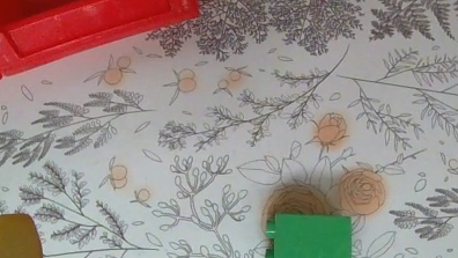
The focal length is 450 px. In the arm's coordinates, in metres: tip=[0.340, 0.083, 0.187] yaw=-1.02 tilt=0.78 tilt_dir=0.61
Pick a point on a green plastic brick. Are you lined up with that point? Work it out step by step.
Green plastic brick: at (311, 248)
Going straight down, the gripper lands at: (279, 228)
Offset right in the image: about 0.015 m
Offset up in the image: about -0.009 m
Image right, in the arm's axes = (cos(yaw), sin(yaw)) = (cos(-1.02), sin(-1.02)) = (0.523, -0.852)
Image up, in the arm's axes = (-sin(yaw), cos(yaw)) = (0.852, 0.523)
Move = offset right * image right + offset up * image up = 0.015 * (0.523, -0.852) + (-0.009) * (0.852, 0.523) = (0.000, -0.017) m
New position = tip + move = (0.340, 0.083) + (0.000, -0.017) = (0.340, 0.066) m
Distance to move = sqrt(0.000^2 + (-0.017)^2) = 0.017 m
Lined up (within 0.02 m)? 0.017 < 0.02, so yes
